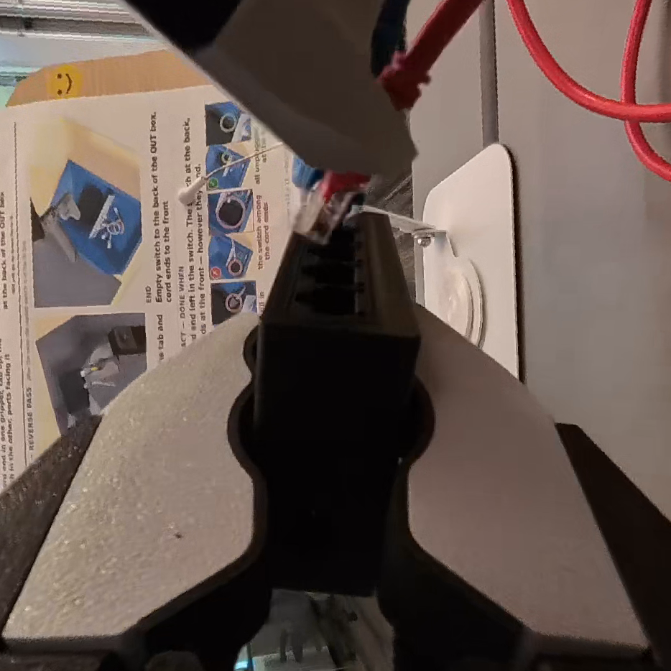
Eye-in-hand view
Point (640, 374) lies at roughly 28 centimeters from the camera.
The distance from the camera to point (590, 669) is 6 centimeters.
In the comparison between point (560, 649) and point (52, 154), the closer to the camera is point (560, 649).
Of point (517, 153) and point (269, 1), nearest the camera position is point (269, 1).
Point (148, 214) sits 38 centimeters from the camera.
